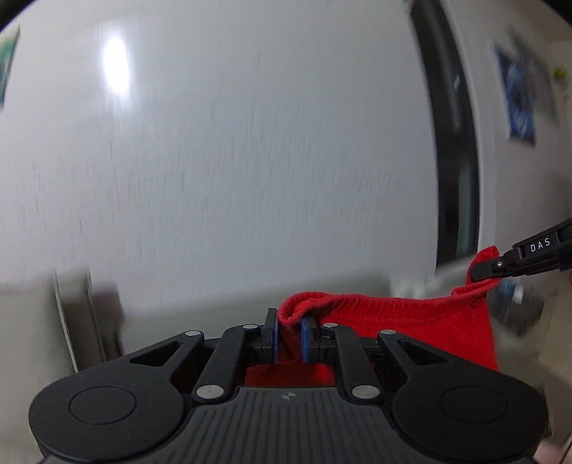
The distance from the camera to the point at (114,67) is five hundred sixty-seven millimetres.
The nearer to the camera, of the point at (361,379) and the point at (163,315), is the point at (361,379).
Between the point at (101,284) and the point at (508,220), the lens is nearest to the point at (101,284).
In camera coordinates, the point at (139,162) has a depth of six hundred sixty-nine millimetres.
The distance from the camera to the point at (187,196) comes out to seven hundred twenty-six millimetres.
